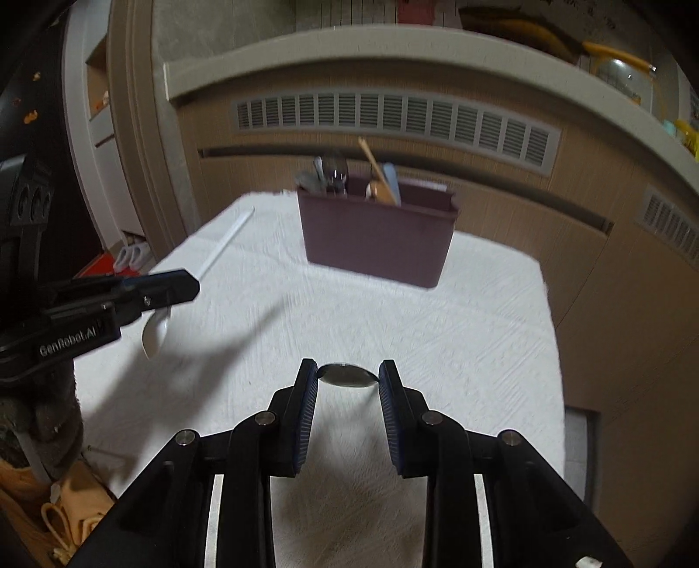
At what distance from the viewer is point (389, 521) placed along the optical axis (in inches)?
5.64

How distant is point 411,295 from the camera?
0.315m

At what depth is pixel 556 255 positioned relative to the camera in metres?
0.362

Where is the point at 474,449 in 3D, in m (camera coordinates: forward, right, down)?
(0.066, 0.038, 0.047)

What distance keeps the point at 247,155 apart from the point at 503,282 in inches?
21.53

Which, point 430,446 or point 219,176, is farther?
point 219,176

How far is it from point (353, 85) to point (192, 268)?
1.277ft

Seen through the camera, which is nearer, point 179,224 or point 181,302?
point 181,302

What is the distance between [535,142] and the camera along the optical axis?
0.892ft

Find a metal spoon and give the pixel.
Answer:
[347, 375]

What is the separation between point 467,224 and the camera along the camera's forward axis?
41.3 centimetres

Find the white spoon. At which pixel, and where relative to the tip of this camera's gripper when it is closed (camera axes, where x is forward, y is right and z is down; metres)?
(218, 253), offset (0.271, -0.213, -0.106)

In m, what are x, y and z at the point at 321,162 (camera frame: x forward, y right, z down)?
(0.334, -0.036, -0.182)

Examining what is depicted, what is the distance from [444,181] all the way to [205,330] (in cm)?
40.8

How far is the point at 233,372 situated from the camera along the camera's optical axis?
244 millimetres

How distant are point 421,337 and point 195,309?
280 mm

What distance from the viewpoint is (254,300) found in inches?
12.53

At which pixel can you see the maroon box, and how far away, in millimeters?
(375, 236), 301 millimeters

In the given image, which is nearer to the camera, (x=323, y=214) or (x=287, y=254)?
(x=323, y=214)

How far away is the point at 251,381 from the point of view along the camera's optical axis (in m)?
0.238
